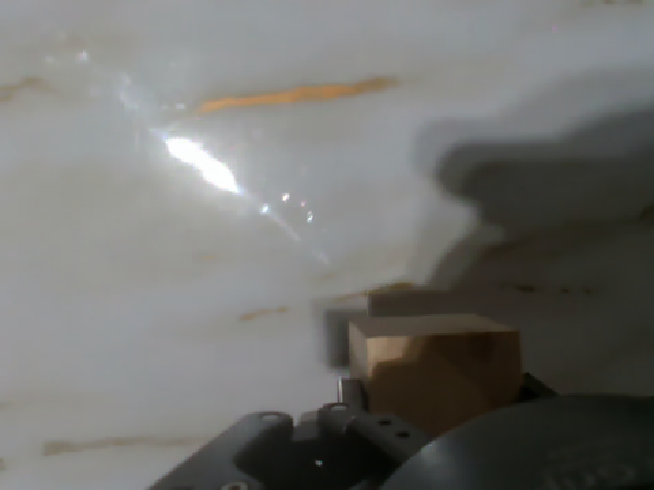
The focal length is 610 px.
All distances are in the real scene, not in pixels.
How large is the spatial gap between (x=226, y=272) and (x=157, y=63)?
9.8cm

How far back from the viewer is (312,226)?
0.282 m

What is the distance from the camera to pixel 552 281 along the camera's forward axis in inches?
11.24

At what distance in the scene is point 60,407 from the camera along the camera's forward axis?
292 millimetres

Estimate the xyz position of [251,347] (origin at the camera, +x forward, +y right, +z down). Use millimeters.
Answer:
(288, -35, 48)

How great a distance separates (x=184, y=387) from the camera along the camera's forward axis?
29.1 cm

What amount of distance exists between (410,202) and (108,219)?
0.451 ft

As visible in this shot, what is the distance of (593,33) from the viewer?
274mm

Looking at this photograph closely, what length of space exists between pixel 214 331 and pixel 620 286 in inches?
7.47

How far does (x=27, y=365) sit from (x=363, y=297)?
0.159 meters

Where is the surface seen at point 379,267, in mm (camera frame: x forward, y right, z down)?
(284, 24, 10)

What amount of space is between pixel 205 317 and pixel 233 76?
0.361 feet

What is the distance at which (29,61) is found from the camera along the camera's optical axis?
271mm

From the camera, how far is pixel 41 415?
0.959 feet

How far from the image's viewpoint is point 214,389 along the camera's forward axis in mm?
291

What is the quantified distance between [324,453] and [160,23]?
0.689ft

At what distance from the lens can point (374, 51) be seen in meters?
0.273

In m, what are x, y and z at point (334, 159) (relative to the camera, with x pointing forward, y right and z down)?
(0.278, 0.003, -0.038)
